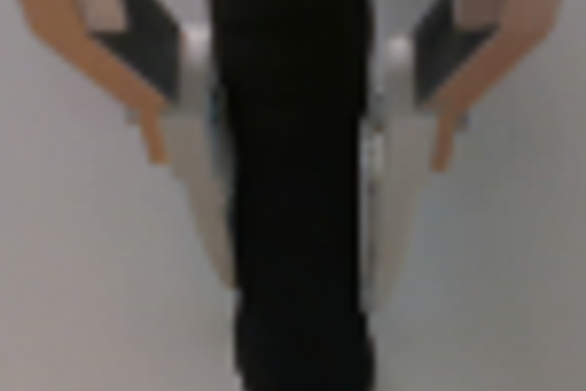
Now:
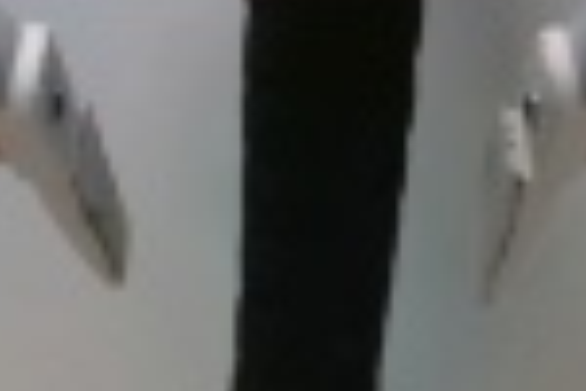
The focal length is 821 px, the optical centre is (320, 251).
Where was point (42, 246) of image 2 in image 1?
out of view
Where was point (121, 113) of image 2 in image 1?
out of view
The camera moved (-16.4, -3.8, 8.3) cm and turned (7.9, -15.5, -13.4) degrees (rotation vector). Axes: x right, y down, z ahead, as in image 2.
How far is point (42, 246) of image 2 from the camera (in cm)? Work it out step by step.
In image 1: out of view, so can't triangulate
Estimated depth ≈ 27.1 cm
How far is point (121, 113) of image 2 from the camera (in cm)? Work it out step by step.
In image 1: out of view, so can't triangulate
Estimated depth ≈ 24.1 cm
